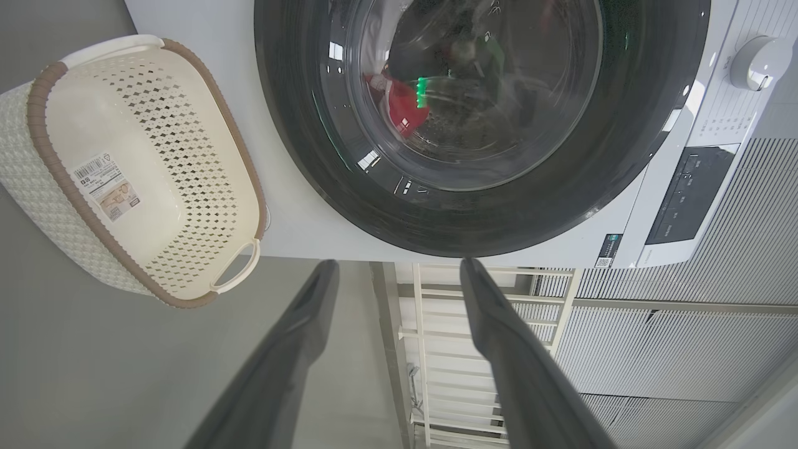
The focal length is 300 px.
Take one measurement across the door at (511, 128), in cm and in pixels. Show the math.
Real size ≈ 43.6 cm
Edge pixels: (277, 128), (661, 128)
Apparent size = 661 - 277 = 384 px
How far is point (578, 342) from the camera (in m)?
1.859
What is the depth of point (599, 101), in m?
0.327
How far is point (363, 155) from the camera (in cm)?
42.2
